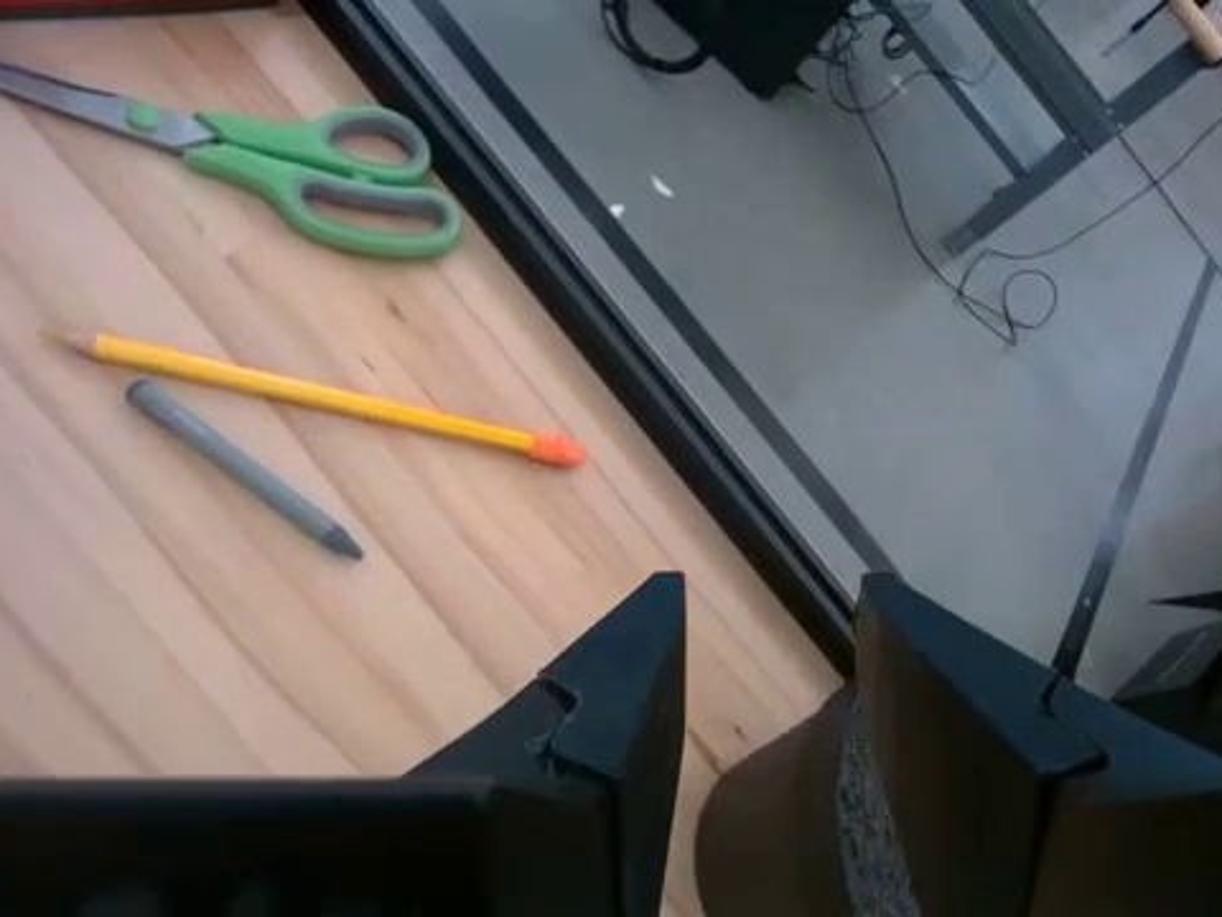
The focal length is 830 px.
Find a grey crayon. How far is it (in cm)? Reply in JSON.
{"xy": [151, 398], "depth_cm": 26.2}
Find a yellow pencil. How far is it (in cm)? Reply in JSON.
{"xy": [551, 447], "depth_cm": 34.1}
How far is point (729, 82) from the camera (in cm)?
222.6
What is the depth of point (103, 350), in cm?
26.0
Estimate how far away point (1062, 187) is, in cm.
327.0
